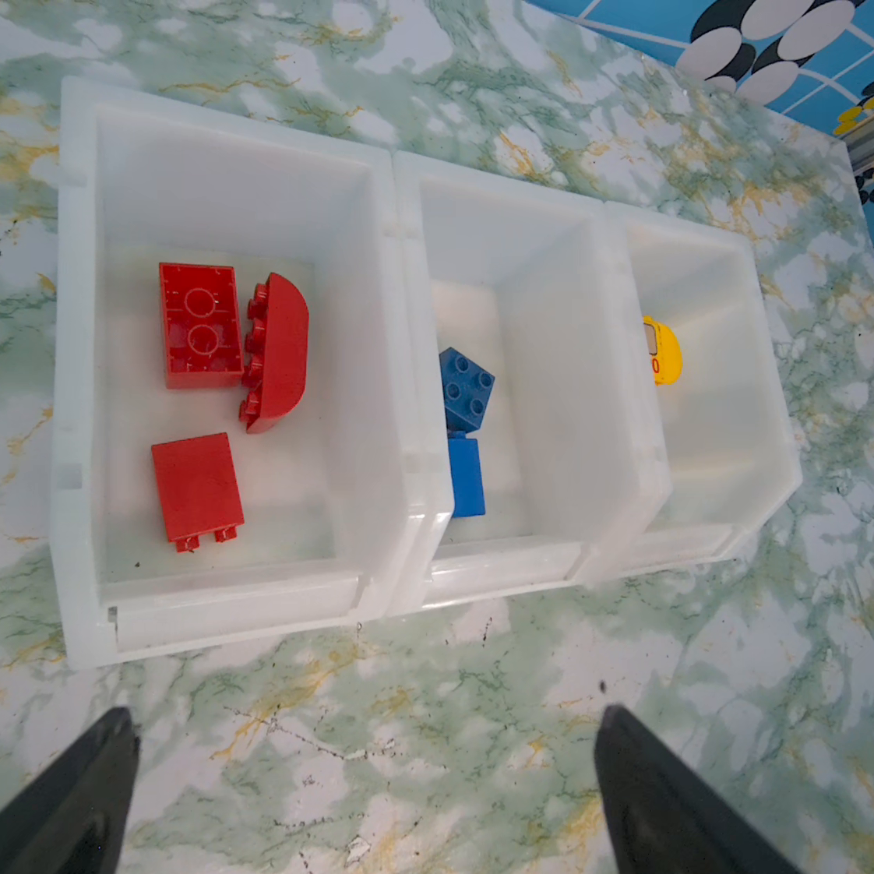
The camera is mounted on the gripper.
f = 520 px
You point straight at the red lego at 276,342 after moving 0.035 meters to the left and 0.019 meters up.
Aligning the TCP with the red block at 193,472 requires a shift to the left.
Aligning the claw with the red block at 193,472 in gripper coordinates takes 0.069 meters to the left and 0.025 meters down.
